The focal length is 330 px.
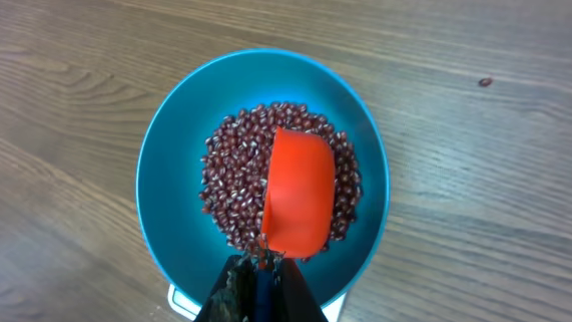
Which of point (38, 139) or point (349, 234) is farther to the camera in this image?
point (38, 139)

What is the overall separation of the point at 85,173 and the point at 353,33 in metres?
0.328

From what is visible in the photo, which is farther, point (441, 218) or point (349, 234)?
point (441, 218)

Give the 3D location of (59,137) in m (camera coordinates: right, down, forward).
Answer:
(-0.277, -0.028, 0.382)

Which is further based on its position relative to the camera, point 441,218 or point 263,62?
point 441,218

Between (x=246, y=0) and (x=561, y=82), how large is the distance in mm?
275

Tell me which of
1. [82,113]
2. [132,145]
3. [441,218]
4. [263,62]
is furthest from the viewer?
[82,113]

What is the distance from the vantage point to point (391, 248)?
0.879 feet

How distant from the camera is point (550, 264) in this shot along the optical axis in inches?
9.37

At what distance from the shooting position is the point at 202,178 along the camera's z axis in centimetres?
26.5

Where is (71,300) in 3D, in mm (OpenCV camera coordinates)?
(-243, 158, 358)

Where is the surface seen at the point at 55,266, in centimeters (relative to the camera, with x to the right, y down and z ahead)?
(-27.0, 12.4, 36.9)

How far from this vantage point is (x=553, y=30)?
0.247 m

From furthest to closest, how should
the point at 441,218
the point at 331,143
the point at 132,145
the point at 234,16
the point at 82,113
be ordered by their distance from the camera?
the point at 82,113 > the point at 132,145 > the point at 234,16 > the point at 441,218 > the point at 331,143

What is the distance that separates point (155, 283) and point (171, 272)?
0.465 ft

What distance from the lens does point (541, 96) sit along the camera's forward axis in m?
0.246

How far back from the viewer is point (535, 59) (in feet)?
0.817

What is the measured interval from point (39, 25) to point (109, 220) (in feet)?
0.933

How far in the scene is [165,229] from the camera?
0.228 meters

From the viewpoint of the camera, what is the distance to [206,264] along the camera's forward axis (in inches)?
9.13

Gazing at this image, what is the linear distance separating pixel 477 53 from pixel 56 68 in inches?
18.22

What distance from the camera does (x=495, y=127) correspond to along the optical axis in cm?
25.3

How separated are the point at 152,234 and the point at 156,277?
0.447 feet
